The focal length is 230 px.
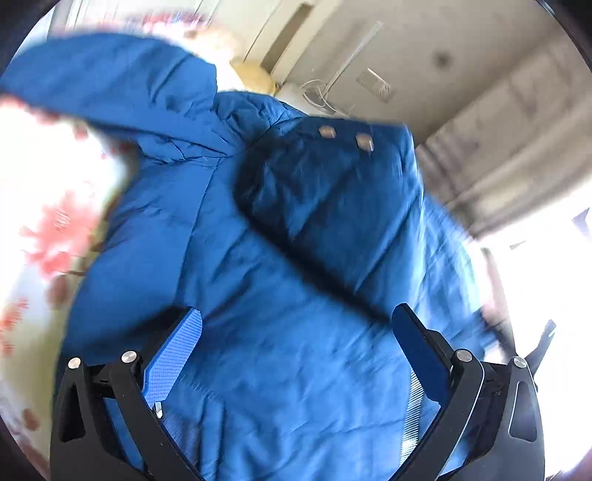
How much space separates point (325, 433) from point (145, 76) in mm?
280

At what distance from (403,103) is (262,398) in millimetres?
1131

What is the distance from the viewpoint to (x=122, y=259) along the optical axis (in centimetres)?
8.8

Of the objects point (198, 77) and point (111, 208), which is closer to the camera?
point (111, 208)

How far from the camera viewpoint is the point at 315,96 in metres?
0.80

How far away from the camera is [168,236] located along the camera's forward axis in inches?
4.23

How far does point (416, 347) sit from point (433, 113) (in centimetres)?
114.8

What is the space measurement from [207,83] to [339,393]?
9.94 inches

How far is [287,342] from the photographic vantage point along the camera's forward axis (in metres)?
0.12

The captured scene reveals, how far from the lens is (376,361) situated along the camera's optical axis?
0.455 feet

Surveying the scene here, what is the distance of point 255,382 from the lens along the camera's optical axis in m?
0.10

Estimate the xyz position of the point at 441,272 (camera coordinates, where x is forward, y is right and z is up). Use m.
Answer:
(0.260, 0.192, -0.036)

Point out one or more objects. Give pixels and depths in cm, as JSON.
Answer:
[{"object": "jacket", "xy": [281, 296], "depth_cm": 13.1}]

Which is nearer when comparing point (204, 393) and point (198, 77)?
point (204, 393)

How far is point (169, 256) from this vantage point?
0.342ft

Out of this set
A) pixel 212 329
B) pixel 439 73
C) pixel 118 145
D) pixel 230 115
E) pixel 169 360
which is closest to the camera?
pixel 169 360

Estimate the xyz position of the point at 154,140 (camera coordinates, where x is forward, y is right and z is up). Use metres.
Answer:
(0.119, -0.095, 0.069)

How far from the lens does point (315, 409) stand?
0.10m
